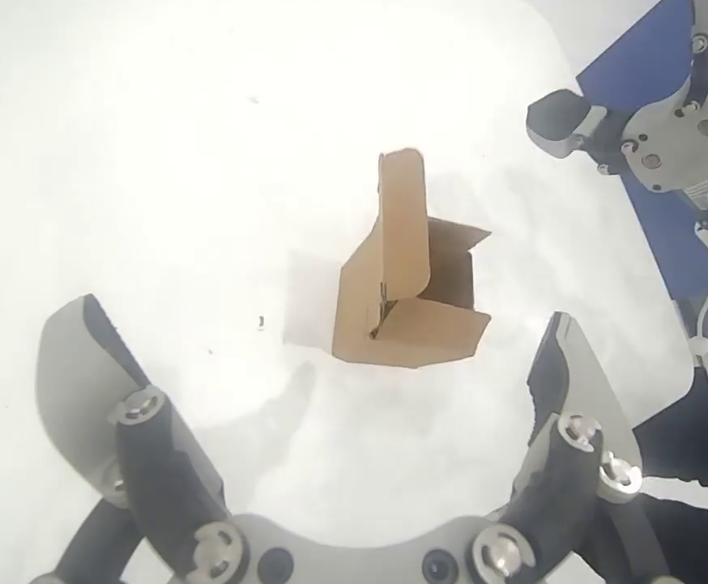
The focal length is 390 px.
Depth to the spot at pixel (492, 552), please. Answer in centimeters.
About 5.7 centimeters

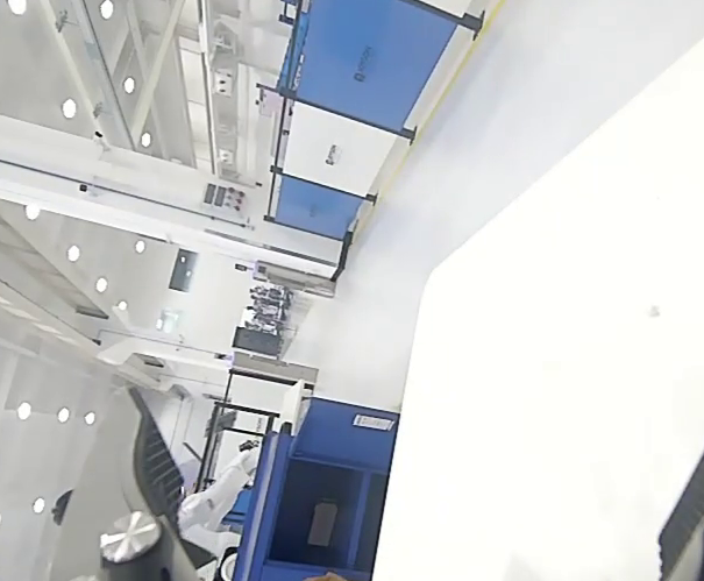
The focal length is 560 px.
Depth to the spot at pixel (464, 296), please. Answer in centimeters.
About 65.9 centimeters

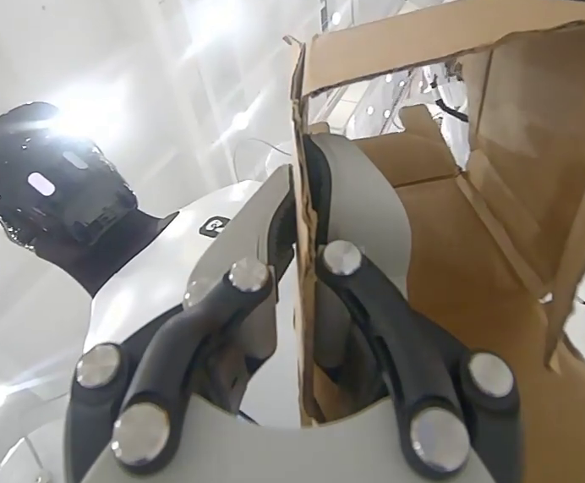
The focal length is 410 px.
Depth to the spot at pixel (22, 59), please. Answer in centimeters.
About 301.3 centimeters

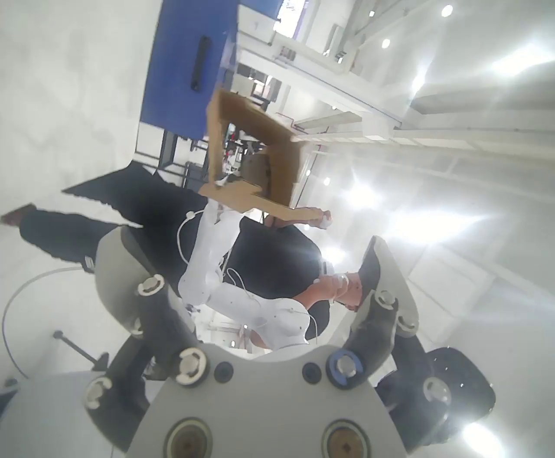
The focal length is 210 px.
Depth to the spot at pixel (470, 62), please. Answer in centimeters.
About 358.5 centimeters

